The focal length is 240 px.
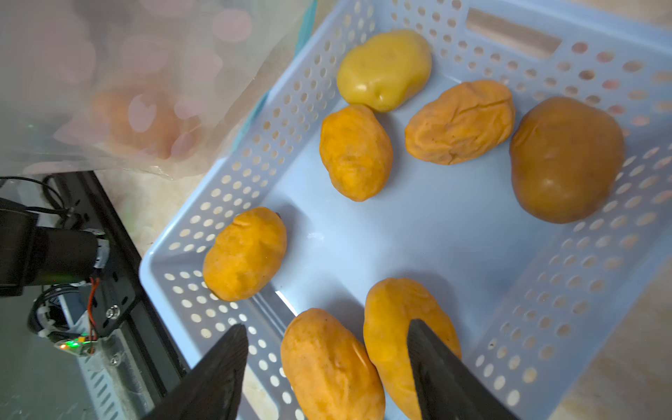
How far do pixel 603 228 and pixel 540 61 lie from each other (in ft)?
0.392

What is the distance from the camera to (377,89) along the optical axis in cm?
21.8

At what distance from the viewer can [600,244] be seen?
5.72 inches

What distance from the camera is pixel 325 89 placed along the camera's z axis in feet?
0.797

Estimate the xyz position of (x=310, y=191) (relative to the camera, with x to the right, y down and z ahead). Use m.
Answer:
(-0.019, -0.011, 0.260)

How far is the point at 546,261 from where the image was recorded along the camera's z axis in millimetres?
178

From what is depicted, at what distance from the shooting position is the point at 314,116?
0.256 m

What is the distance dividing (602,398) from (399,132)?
0.798 feet

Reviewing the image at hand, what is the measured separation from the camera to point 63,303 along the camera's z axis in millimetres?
329

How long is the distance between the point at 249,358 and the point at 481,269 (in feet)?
0.672

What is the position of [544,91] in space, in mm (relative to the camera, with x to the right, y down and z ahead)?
(176, -83, 190)

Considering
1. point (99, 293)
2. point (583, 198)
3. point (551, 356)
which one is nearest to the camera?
point (551, 356)

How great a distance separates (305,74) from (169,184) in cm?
24.2

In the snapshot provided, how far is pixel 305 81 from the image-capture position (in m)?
0.218

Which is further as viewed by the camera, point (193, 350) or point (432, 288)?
point (432, 288)

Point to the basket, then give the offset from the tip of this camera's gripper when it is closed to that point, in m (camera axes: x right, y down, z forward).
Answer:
(454,236), offset (0.111, -0.022, 0.111)

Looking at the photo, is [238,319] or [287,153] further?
[287,153]

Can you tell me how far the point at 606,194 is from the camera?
0.156 meters
